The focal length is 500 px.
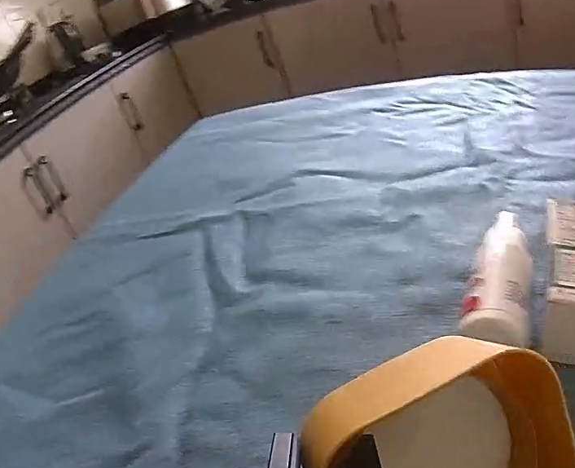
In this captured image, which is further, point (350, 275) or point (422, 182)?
point (422, 182)

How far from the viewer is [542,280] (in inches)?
8.99

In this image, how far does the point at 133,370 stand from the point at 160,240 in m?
0.144

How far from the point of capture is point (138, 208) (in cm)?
46.2

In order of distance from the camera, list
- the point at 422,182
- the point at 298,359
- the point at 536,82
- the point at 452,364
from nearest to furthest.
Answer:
the point at 452,364 → the point at 298,359 → the point at 422,182 → the point at 536,82

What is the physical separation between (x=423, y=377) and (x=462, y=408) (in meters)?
0.029

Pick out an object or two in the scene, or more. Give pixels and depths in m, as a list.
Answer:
- blue cloth (243,277): 0.309 m

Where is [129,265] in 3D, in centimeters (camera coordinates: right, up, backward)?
(-12.1, -2.2, -37.2)

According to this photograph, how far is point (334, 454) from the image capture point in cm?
9.2

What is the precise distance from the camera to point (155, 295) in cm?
32.4

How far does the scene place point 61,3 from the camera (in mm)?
1818

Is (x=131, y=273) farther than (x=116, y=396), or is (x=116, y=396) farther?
(x=131, y=273)

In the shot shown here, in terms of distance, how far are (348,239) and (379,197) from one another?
0.164ft

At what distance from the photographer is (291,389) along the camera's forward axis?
221 mm

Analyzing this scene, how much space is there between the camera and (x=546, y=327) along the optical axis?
0.177 metres

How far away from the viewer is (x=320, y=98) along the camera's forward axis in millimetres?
566

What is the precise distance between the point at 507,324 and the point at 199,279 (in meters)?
0.202

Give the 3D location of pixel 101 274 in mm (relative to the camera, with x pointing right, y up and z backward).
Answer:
(-147, -28, -376)
